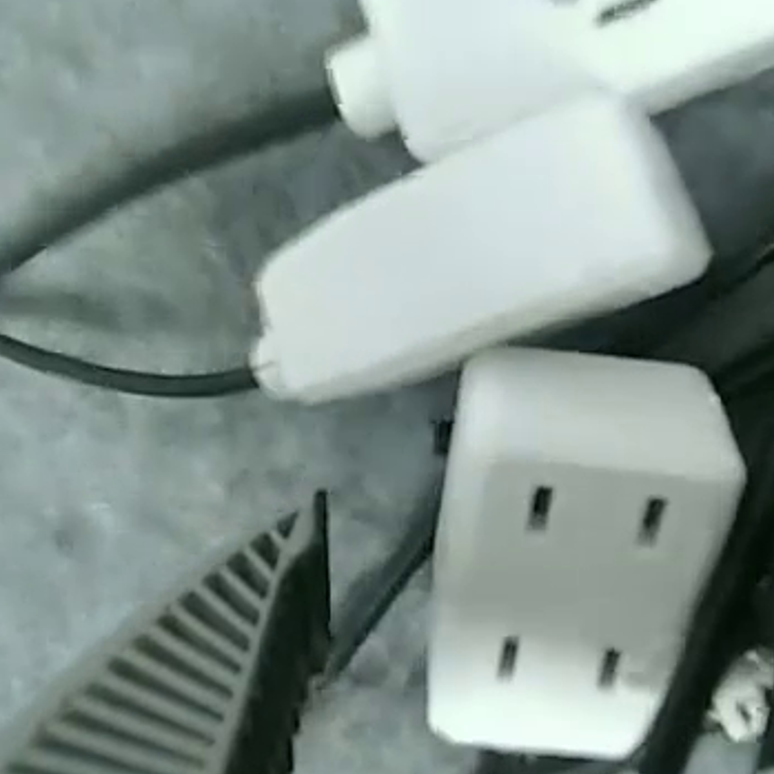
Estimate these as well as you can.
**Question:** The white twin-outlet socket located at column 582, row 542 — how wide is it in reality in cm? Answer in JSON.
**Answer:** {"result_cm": 3.3}

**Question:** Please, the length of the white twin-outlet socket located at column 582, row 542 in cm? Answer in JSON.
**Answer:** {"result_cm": 5.2}

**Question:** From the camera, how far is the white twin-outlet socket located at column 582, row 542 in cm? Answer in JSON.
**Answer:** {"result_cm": 11.6}

